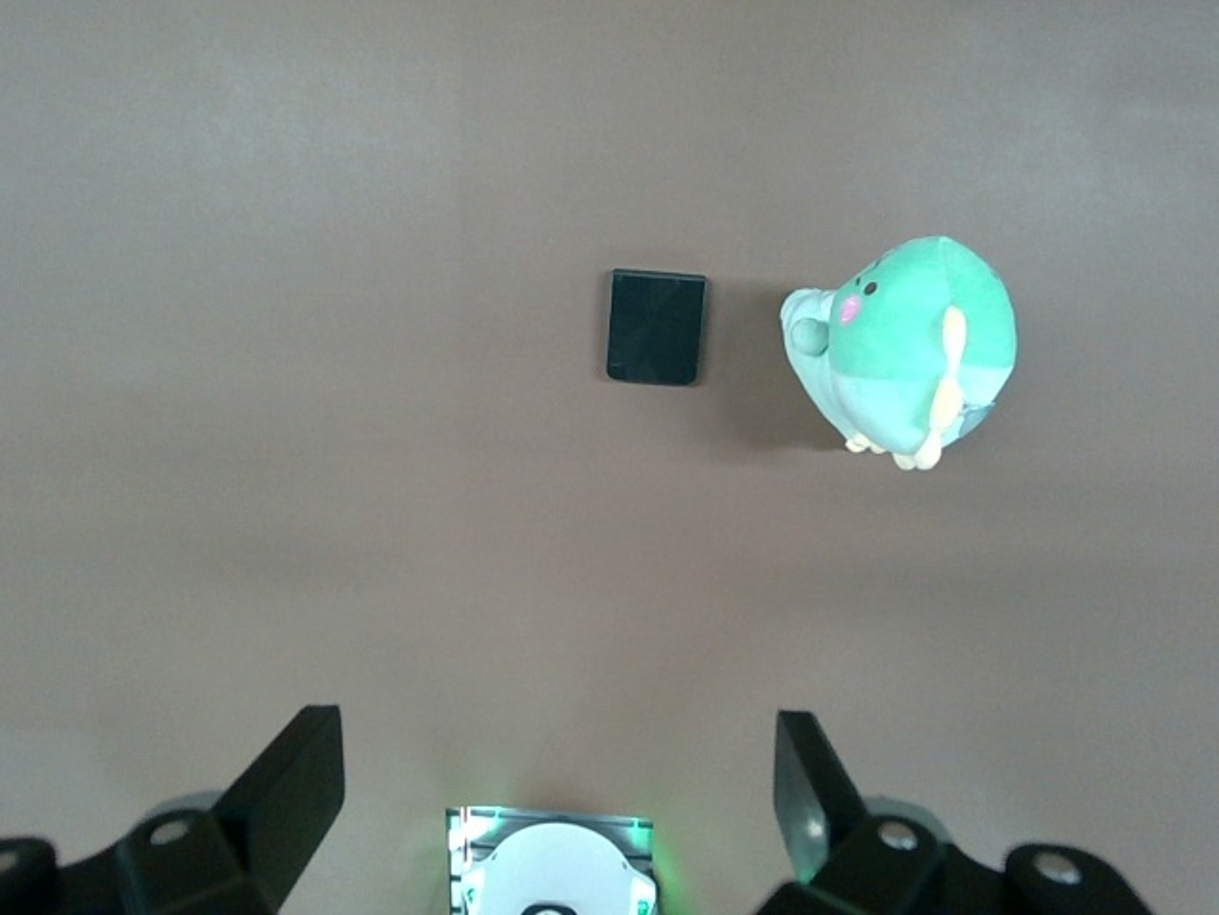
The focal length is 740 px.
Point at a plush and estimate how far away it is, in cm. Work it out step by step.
Position in the image: (917, 345)
Opposite edges: (870, 264), (949, 445)
Apparent size = √((949 − 870)² + (445 − 264)²) = 197 px
Real size ≈ 11.4 cm
Distance = focal length × real size ÷ apparent size = 740 × 11.4 ÷ 197 = 42.8 cm
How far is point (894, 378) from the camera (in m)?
0.414
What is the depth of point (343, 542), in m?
0.636
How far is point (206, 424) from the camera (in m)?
0.612
